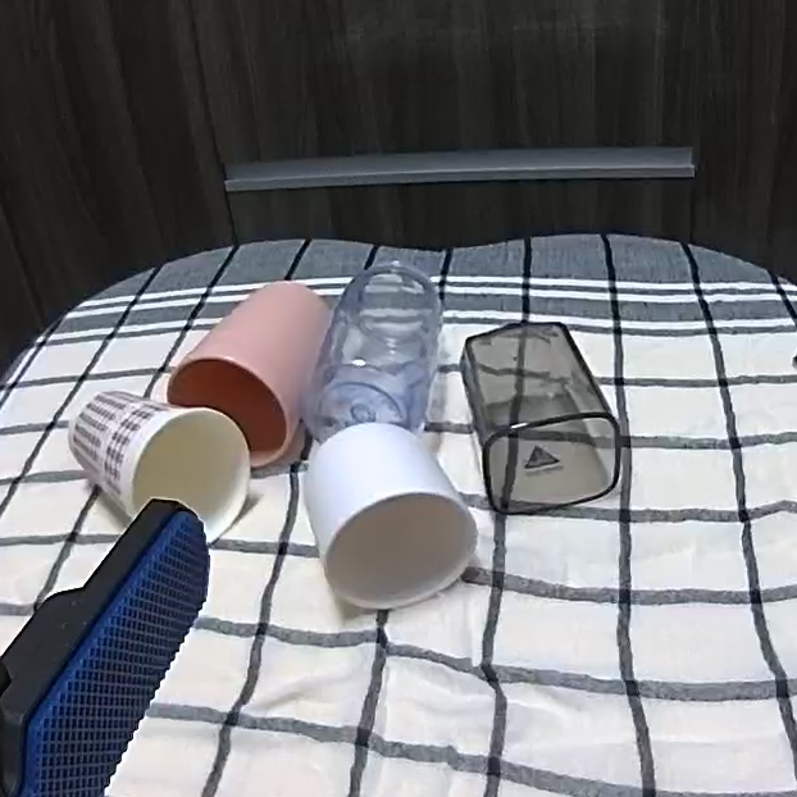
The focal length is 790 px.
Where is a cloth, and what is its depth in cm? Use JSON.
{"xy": [564, 752], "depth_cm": 26.3}
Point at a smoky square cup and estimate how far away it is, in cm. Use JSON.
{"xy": [538, 420], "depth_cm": 37.5}
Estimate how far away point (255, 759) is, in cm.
25.9
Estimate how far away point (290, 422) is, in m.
0.40
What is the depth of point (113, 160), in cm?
95.1
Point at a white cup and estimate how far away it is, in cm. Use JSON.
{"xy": [387, 515], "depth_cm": 30.6}
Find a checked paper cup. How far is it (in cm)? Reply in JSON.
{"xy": [160, 455], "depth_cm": 33.9}
